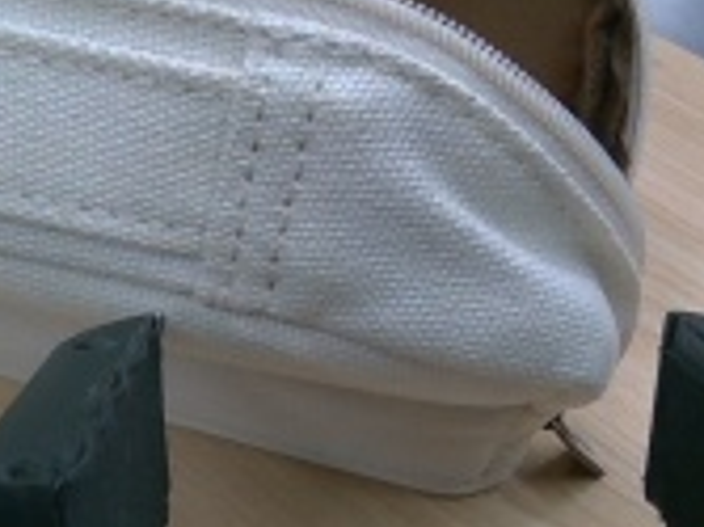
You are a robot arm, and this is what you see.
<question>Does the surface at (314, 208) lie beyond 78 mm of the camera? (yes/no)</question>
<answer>Yes</answer>
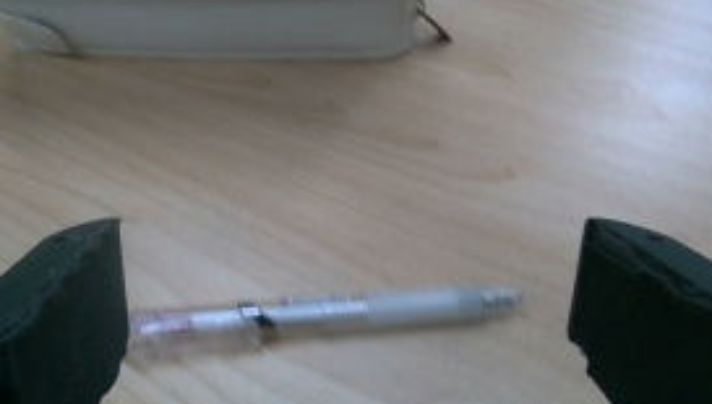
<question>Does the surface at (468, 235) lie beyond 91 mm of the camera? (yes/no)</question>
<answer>Yes</answer>
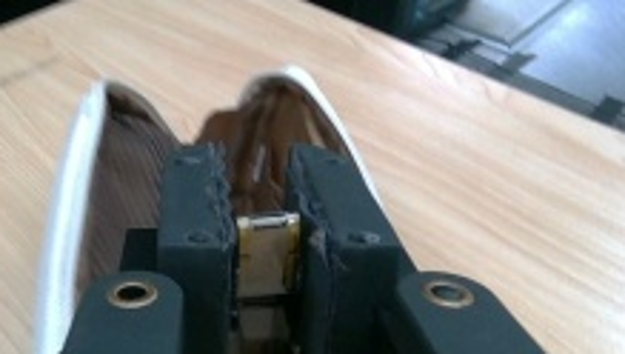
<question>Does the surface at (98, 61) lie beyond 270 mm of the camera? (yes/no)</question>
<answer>Yes</answer>
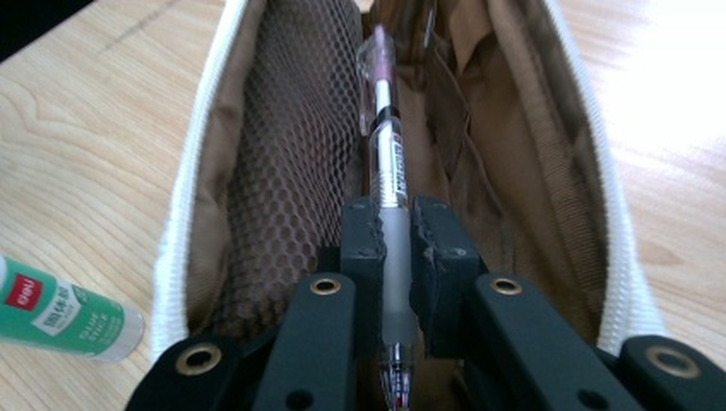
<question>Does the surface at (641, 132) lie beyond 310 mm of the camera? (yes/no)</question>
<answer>No</answer>
